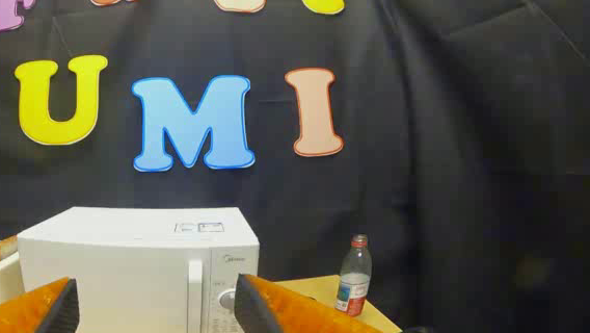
Question: How much further from the camera does the spot at pixel (298, 165) appear to be than the spot at pixel (214, 304)?
Answer: about 19.7 inches

Question: In three-dimensional space, how far apart are the spot at pixel (214, 304) and the spot at pixel (135, 185)?
Answer: about 20.5 inches

Question: Please identify which of the spot at pixel (423, 67) and the spot at pixel (154, 187) is nearest the camera.
Answer: the spot at pixel (154, 187)

Question: How far is the spot at pixel (423, 67) away from the spot at pixel (314, 227)?
Answer: about 25.6 inches

Question: From where this photo was taken, how far away is the spot at pixel (135, 185)?
Answer: about 33.4 inches

Question: If I'm looking through this camera, how far away is the spot at pixel (80, 43)?
Answer: about 32.1 inches

Question: Depth to the spot at pixel (314, 227), please.
Answer: about 38.7 inches

Question: how far is it the spot at pixel (298, 165) to the spot at pixel (80, 43)
Answer: about 31.0 inches

